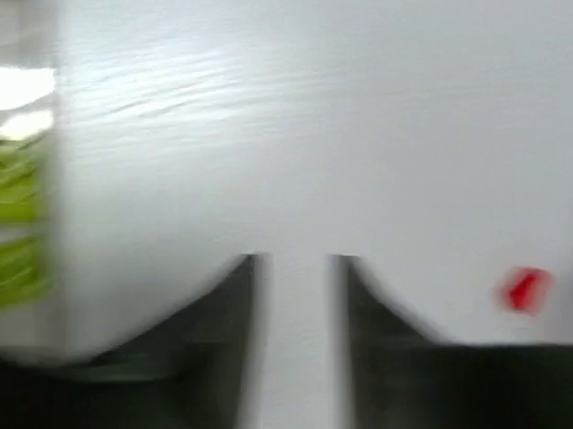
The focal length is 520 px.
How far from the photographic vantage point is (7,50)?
271 mm

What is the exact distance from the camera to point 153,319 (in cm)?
9.6

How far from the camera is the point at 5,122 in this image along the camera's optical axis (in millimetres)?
274

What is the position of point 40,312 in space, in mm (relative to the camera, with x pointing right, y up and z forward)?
(-133, -53, 286)

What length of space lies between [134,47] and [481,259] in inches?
11.10

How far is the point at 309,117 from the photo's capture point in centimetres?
33.0

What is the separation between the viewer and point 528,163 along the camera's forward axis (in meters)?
0.395

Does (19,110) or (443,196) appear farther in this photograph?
(443,196)

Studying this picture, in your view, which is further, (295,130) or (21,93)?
(295,130)

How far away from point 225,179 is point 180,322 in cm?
21.9

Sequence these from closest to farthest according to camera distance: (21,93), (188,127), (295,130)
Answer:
(21,93), (188,127), (295,130)

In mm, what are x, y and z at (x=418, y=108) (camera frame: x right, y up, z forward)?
(93, 75, 357)

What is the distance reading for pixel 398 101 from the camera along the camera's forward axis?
13.84 inches

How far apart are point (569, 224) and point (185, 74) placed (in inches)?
12.87

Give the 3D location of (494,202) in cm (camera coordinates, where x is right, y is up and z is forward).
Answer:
(16.0, 0.9, 38.6)

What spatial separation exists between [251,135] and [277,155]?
2.1cm

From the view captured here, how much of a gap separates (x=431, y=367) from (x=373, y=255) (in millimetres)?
288

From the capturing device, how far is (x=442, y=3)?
1.174 ft

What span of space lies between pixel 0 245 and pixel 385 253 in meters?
0.232

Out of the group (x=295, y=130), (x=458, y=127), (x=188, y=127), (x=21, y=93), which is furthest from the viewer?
(x=458, y=127)

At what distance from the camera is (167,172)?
304 mm

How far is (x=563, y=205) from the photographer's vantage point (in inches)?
16.13
